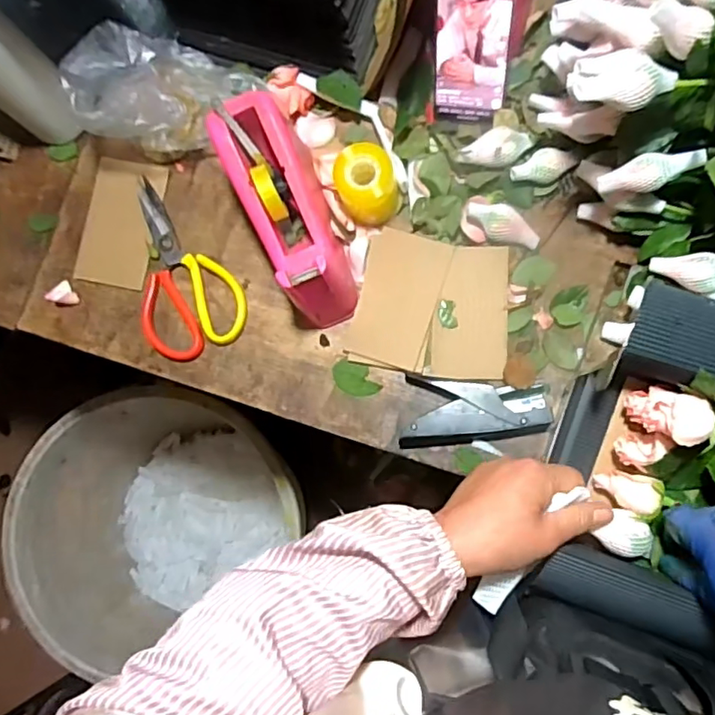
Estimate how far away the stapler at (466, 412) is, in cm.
58.5
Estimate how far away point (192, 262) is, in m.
0.618
